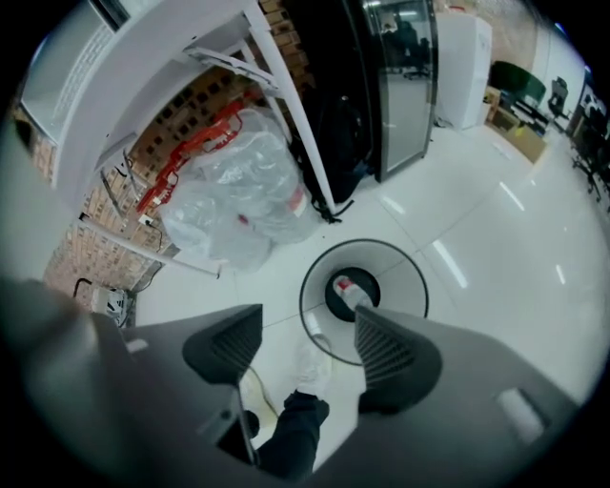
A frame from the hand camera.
**Question:** Depth of the spot at pixel (209,134) from the viewer (cm)? Answer in a sentence.
**Answer:** From the viewpoint of this photo, the spot at pixel (209,134) is 23.0 cm away.

**Question:** What distance separates the spot at pixel (294,351) from the camera (cm)? Answer in a sentence.
**Answer:** The spot at pixel (294,351) is at a depth of 46.0 cm.

**Question:** Verify: the spot at pixel (404,315) has smaller depth from the camera than the spot at pixel (294,218).
**Answer:** yes

**Question:** How much more remote from the camera is the spot at pixel (366,236) than the spot at pixel (226,117) (cm)? Answer in a sentence.
**Answer:** Along the optical axis, the spot at pixel (366,236) is offset behind the spot at pixel (226,117) by 25.8 cm.

